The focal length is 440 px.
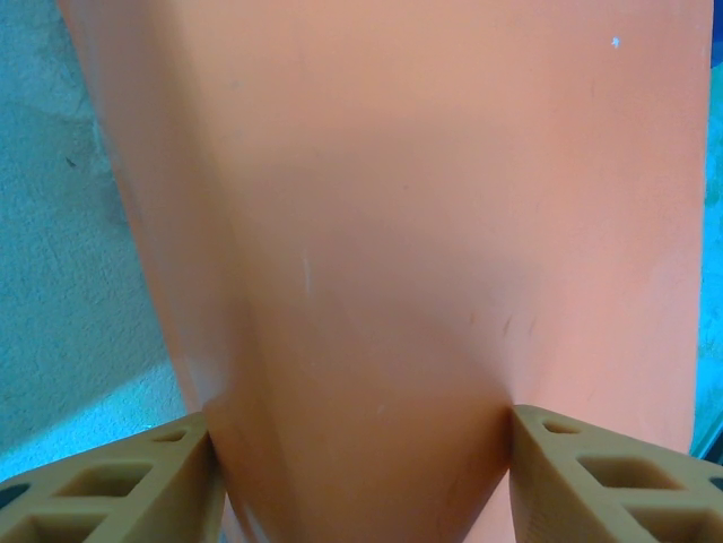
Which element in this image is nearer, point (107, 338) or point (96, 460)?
point (96, 460)

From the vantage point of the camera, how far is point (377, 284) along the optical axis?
6.5 centimetres

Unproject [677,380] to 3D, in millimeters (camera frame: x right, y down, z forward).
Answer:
(103, 36, 140)

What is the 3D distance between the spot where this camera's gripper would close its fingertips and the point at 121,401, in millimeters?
60

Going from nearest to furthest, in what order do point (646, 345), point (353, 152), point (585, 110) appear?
point (353, 152) < point (585, 110) < point (646, 345)

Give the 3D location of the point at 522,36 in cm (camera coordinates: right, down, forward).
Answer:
(2.8, -4.0, 7.5)

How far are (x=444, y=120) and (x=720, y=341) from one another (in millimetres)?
476

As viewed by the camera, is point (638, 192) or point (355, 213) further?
point (638, 192)

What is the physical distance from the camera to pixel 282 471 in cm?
6.4

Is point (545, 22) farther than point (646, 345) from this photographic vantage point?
No

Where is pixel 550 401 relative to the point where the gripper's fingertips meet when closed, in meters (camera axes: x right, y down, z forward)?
(0.042, -0.005, 0.004)

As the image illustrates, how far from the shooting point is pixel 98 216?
98mm

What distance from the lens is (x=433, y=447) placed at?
76mm

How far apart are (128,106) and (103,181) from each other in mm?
45

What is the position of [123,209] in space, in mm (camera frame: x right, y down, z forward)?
(-54, -14, 101)

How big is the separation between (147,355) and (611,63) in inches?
4.91

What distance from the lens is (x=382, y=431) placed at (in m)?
0.070

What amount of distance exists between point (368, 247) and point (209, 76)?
30 mm

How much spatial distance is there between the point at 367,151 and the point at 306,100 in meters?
0.011

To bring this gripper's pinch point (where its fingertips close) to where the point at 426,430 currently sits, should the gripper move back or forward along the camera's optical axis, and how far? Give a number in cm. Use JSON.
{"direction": "back", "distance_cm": 1.9}

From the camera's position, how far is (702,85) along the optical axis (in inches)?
4.68

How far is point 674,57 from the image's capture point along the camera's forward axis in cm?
10.7

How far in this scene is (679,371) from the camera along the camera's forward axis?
5.53 inches

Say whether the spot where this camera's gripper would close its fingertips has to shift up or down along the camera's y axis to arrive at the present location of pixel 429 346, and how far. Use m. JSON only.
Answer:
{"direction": "up", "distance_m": 0.021}

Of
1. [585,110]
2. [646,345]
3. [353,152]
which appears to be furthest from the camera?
[646,345]

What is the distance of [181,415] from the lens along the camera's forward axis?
116mm

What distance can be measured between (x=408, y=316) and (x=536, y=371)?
40 mm
